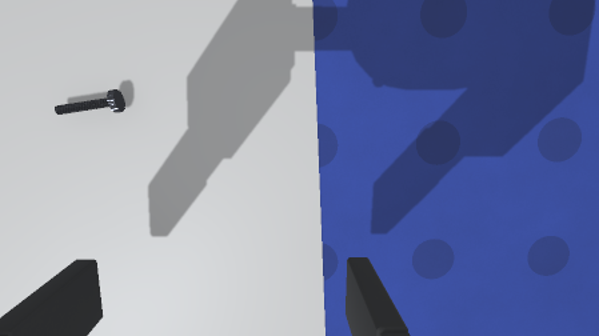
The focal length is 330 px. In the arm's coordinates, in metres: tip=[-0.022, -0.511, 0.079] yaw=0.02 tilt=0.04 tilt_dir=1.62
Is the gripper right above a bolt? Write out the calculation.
Bolt: at (95, 104)
Spot straight below the gripper: (236, 251)
Error right in the image ≈ -0.056 m
Error up in the image ≈ 0.068 m
Image right, in the arm's axes = (cos(yaw), sin(yaw)) = (cos(0.02), sin(0.02)) = (1.000, 0.020)
Image up, in the arm's axes = (-sin(yaw), cos(yaw)) = (-0.020, 1.000)
Move = error right × image right + error up × image up = -0.056 × (1.000, 0.020) + 0.068 × (-0.020, 1.000) = (-0.057, 0.067) m
Target = tip + move = (-0.022, -0.511) + (-0.057, 0.067) = (-0.079, -0.444) m
Length of the move = √((-0.057)² + 0.067²) = 0.088 m
Lined up (within 0.02 m)? 0.088 ≥ 0.02, so no
